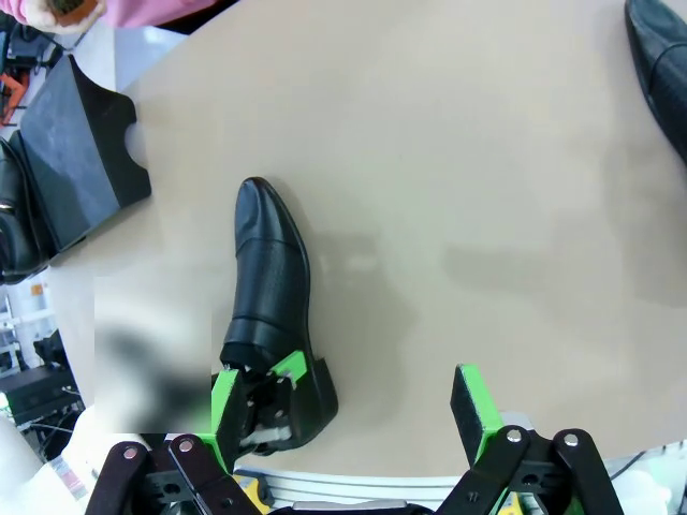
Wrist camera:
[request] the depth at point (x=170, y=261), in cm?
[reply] 49.7 cm
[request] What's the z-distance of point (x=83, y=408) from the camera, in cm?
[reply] 250.1 cm
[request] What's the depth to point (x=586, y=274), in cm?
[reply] 29.0 cm
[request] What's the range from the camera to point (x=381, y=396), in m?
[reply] 0.392 m
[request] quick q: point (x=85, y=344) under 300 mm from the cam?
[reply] no
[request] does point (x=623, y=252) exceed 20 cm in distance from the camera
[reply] yes
